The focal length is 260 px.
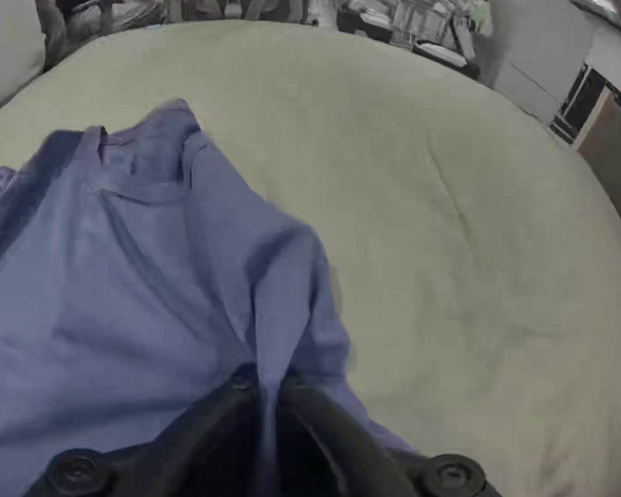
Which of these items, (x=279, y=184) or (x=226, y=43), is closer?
(x=279, y=184)

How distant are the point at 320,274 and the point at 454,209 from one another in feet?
0.55

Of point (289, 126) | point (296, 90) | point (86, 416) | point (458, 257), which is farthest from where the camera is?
point (296, 90)

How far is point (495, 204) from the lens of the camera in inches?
10.41

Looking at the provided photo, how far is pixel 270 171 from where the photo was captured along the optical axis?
20.8cm

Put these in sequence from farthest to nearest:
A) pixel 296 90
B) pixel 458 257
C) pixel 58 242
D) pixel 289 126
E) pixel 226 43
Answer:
pixel 226 43 → pixel 296 90 → pixel 289 126 → pixel 458 257 → pixel 58 242

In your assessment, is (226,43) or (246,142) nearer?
(246,142)

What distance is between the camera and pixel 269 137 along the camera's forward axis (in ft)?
0.77

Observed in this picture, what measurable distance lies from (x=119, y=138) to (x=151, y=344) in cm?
18.9

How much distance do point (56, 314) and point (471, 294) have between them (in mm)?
292

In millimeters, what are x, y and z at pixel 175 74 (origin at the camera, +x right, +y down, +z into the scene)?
(-193, -271, 306)

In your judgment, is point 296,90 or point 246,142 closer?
point 246,142

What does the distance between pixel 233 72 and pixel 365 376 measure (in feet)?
1.33

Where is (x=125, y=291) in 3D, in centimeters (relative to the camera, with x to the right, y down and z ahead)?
(-10.4, 2.5, 12.2)

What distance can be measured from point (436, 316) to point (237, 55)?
487mm

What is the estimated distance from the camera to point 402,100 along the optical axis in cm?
36.2

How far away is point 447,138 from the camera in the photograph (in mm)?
324

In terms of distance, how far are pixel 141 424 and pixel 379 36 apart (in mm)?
3645

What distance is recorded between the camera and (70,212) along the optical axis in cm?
13.7

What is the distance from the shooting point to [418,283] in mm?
180

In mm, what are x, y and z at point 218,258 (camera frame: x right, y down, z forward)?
(-47, 5, 130)

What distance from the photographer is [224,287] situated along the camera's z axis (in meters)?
0.12

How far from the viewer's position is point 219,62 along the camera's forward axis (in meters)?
0.34
